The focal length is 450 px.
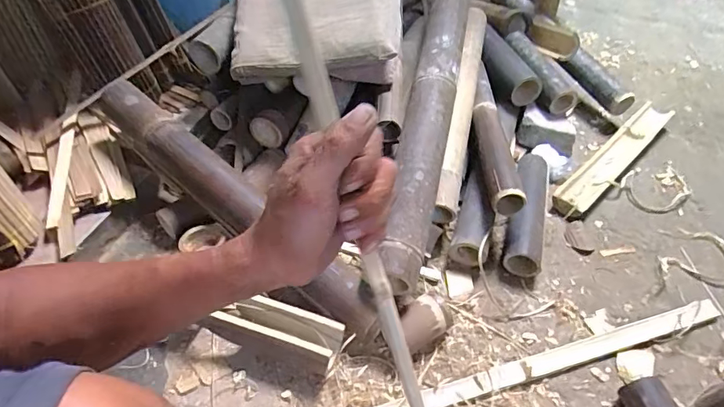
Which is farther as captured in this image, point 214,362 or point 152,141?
point 152,141

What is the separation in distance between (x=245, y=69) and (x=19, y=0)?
0.46m

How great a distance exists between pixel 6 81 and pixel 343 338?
896 millimetres

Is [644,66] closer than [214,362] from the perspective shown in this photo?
No

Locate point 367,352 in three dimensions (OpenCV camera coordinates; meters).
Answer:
(0.008, 0.229, 0.697)

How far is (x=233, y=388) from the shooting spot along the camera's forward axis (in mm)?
655

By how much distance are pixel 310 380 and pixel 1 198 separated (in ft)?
1.81

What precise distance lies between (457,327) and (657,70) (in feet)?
3.24

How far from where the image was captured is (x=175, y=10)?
1.17m

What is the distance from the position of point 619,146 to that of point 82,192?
1056 millimetres

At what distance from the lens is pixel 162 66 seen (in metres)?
0.97

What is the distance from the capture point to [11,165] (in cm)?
80.3

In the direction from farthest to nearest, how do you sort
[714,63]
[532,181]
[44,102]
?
1. [714,63]
2. [44,102]
3. [532,181]

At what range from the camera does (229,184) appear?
742 mm

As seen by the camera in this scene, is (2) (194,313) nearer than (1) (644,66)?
Yes

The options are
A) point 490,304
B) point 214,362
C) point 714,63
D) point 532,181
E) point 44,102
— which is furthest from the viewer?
point 714,63

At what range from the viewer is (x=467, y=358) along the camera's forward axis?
0.69 meters

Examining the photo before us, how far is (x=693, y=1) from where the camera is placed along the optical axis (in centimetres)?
147.6

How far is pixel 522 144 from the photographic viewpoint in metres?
1.00

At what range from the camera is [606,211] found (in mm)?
887

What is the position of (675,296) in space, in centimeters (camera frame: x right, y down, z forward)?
(52.3, 15.5, 75.6)

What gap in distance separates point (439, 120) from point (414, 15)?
509 millimetres

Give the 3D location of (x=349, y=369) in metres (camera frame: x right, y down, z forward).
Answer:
(-0.019, 0.246, 0.675)
